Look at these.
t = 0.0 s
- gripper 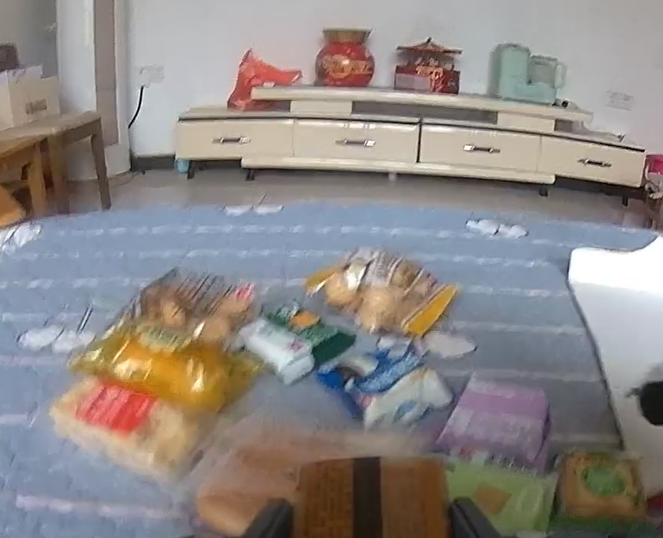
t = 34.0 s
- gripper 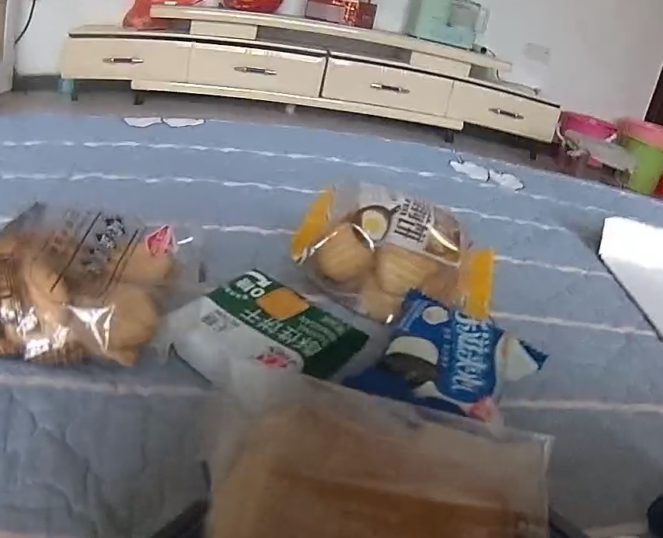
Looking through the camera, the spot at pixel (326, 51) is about 2.43 m away.
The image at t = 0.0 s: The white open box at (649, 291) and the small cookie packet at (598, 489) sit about 0.33 m from each other.
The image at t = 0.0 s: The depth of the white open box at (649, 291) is 0.50 m.
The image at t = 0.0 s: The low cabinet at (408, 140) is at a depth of 2.67 m.
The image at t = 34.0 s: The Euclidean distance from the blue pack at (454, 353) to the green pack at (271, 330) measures 0.06 m.
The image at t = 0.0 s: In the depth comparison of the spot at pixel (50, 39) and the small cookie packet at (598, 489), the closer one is the small cookie packet at (598, 489).
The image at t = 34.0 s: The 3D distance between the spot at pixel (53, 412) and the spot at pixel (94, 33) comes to 2.53 m.
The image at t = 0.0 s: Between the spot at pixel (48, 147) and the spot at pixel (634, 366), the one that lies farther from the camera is the spot at pixel (48, 147).
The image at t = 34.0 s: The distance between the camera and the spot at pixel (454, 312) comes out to 0.22 m.
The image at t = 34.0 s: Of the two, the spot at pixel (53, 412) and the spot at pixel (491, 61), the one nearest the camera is the spot at pixel (53, 412).
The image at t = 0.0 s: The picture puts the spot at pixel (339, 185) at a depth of 2.72 m.
